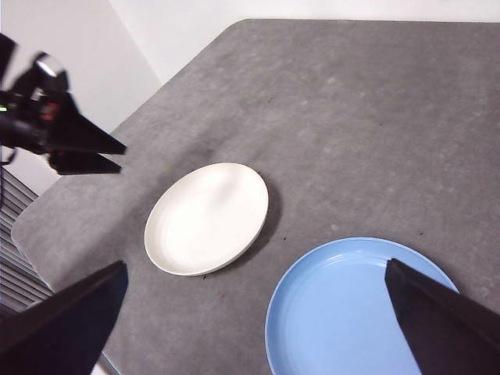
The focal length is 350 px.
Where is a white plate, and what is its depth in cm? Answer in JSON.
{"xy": [207, 219], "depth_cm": 54.5}
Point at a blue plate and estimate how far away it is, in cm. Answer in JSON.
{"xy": [332, 323], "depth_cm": 38.1}
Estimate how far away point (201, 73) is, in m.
0.849
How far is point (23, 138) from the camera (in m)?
0.368
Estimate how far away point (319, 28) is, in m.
0.788
